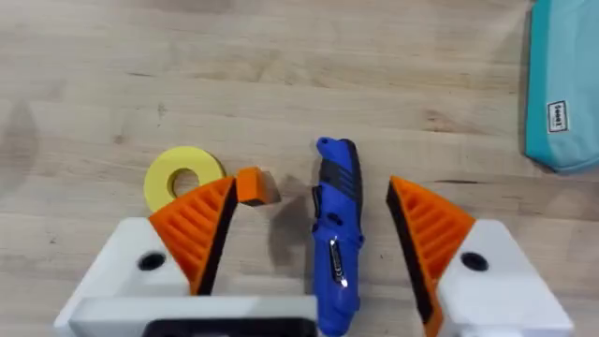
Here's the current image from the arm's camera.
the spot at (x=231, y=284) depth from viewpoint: 38.3 cm
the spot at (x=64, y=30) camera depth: 44.0 cm
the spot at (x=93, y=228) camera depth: 39.5 cm
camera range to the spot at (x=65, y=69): 43.0 cm
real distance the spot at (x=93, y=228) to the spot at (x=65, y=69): 20.5 cm
